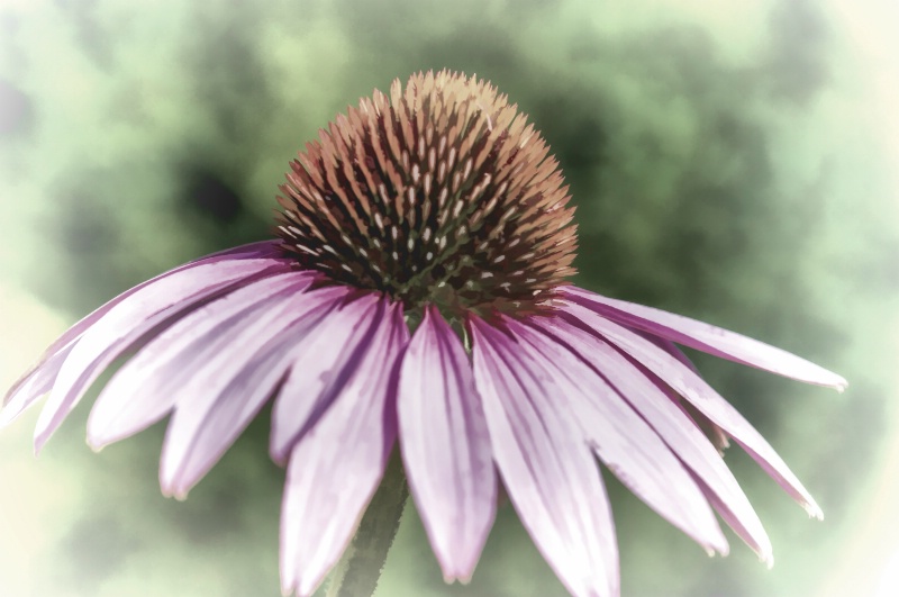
Depth of the disc floret located at (433, 199) from the viewer? A rough figure will do.
0.12 meters
Estimate how far the drooping petal located at (705, 338) lies from the disc floret located at (433, 199) in the physical scene. A rough figure will do.
0.03 meters
Tell me how wide the disc floret located at (433, 199) is. A rough figure will do.
0.03 meters
